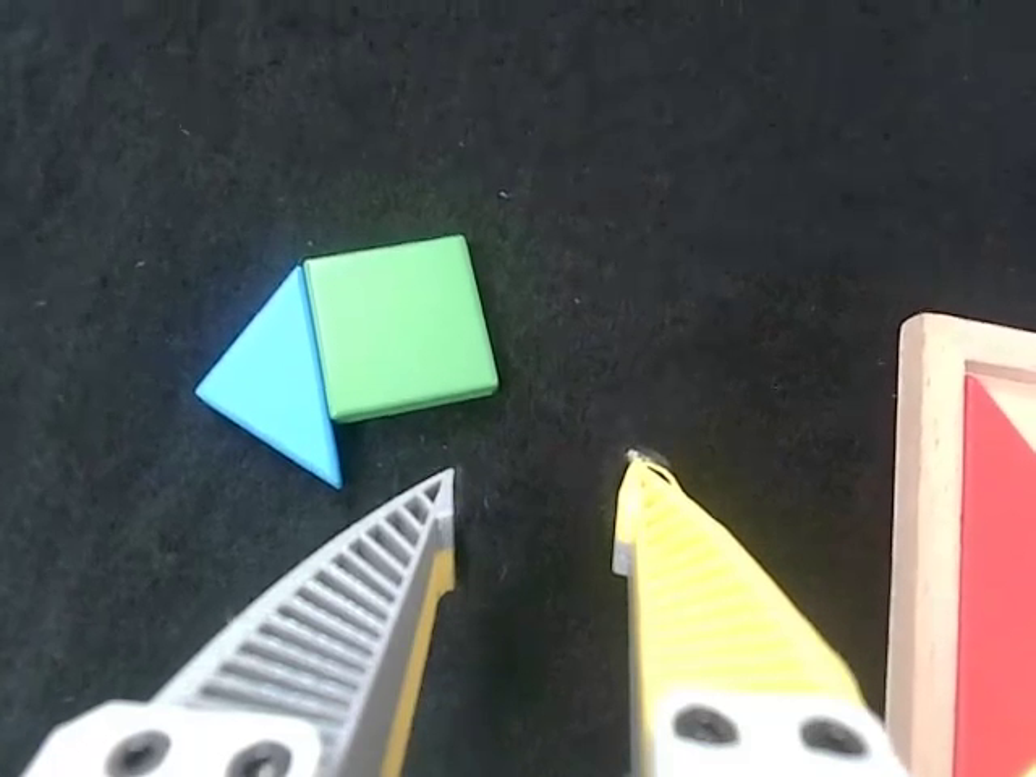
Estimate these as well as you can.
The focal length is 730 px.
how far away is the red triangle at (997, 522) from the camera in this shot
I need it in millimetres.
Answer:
about 160 millimetres
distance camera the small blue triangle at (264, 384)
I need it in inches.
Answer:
about 5.8 inches
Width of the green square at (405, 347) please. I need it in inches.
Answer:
about 1.4 inches
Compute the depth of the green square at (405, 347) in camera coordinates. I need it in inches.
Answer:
about 6.0 inches
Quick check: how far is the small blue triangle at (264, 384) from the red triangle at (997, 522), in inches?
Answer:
about 6.2 inches
